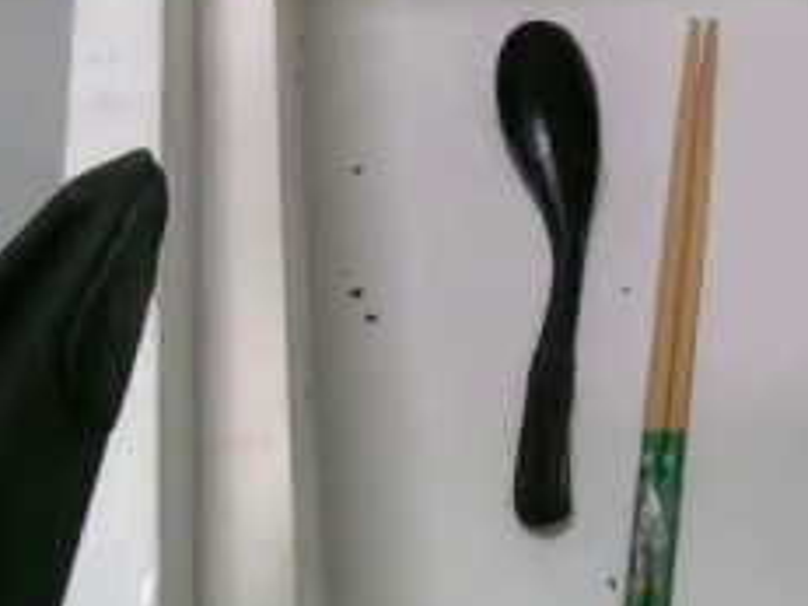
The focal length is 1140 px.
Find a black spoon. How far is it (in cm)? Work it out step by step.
Position in the image: (547, 92)
Edge pixels: (547, 22), (547, 527)
Apparent span = 527 - 22 = 505 px
True span ≈ 17.1 cm
Depth = focal length * true span / apparent span = 1140 * 17.1 / 505 = 38.6 cm
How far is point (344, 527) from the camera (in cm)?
34.7
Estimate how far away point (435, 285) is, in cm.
37.8
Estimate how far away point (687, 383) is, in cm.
36.0
